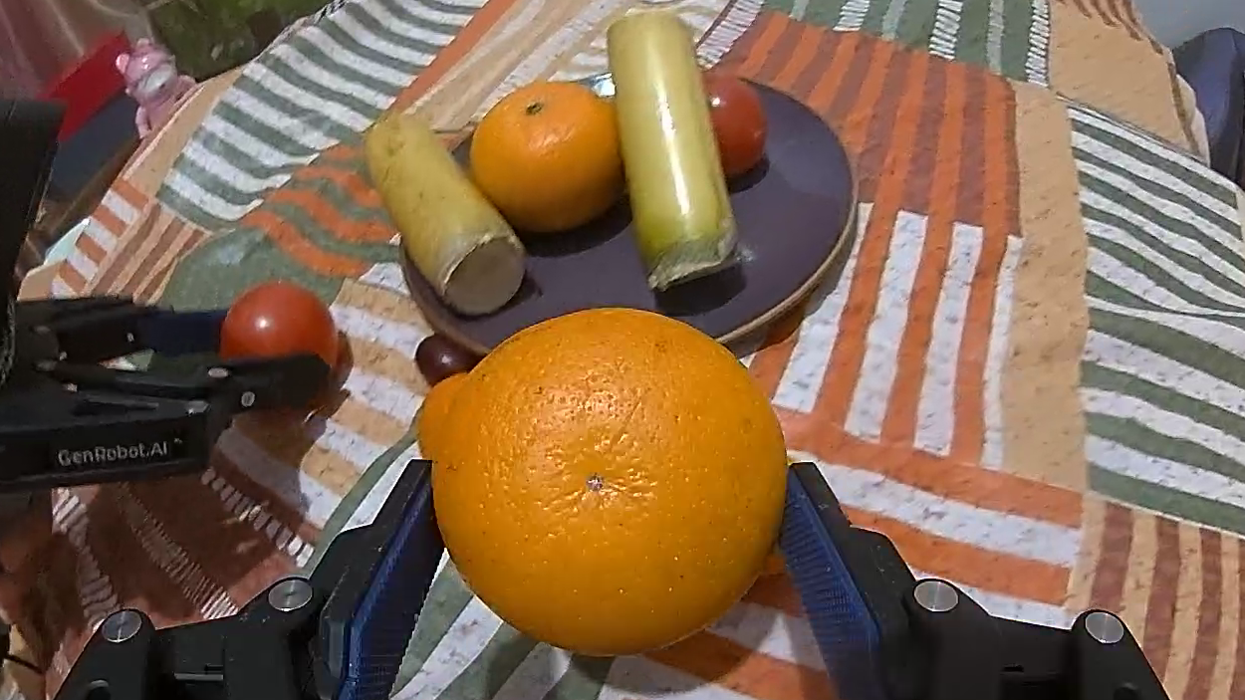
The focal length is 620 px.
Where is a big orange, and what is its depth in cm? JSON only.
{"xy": [612, 456], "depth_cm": 9.5}
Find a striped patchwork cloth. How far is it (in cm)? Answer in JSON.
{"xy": [1049, 375], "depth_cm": 18.3}
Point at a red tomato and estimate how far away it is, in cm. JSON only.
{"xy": [733, 102], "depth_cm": 24.3}
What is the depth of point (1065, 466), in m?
0.16
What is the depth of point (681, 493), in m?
0.10
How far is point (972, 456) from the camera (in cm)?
16.6
